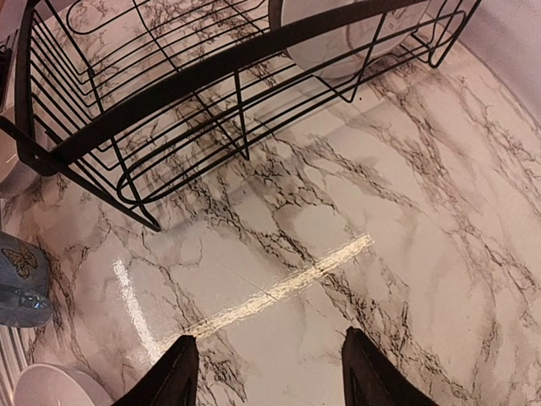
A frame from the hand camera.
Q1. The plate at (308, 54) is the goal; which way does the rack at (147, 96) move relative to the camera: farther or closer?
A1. farther

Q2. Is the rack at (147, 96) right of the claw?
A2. nope

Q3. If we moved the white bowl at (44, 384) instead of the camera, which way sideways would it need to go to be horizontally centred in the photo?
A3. right

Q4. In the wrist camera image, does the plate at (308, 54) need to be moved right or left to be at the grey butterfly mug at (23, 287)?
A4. left

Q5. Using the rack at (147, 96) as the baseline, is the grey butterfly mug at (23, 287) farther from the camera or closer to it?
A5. farther

